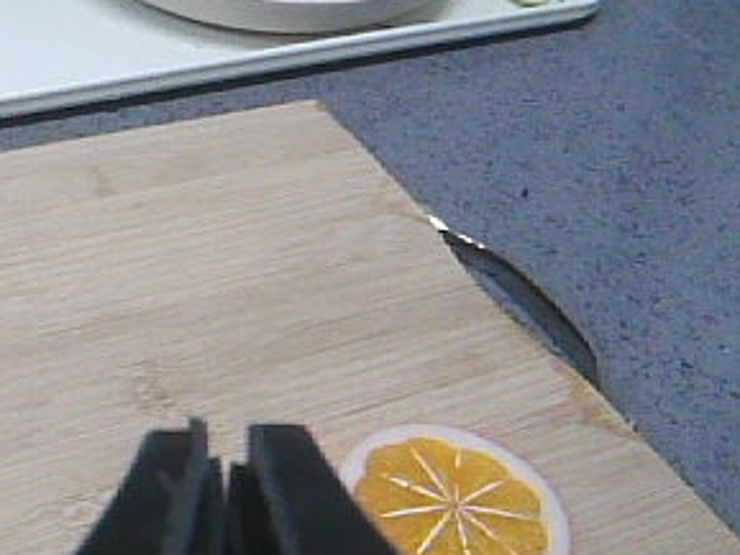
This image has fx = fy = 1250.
**I need to know which is nearer the camera, the spot at (398, 239) or the spot at (518, 474). Answer in JSON.**
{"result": "spot at (518, 474)"}

**In this picture, how far from the camera is the spot at (19, 489) in millimetres? Answer in JSON.**
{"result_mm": 305}

**How far away from the viewer does the spot at (49, 338) sit in millimetres? Answer in JSON.**
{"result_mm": 346}

**Camera-to-spot at (254, 540) range in millimetres? Answer in JSON.**
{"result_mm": 107}

**So which is further, the spot at (715, 533) or the spot at (24, 62)? Answer in JSON.**
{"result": "spot at (24, 62)"}

**I need the actual distance from the spot at (49, 338) to the spot at (518, 474), not the on-screen one. Give it in millimetres. Answer in JSON.**
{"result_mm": 132}

**Length of the straight line joining the spot at (24, 62) and the spot at (254, 540) in millimetres? Answer in JSON.**
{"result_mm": 406}

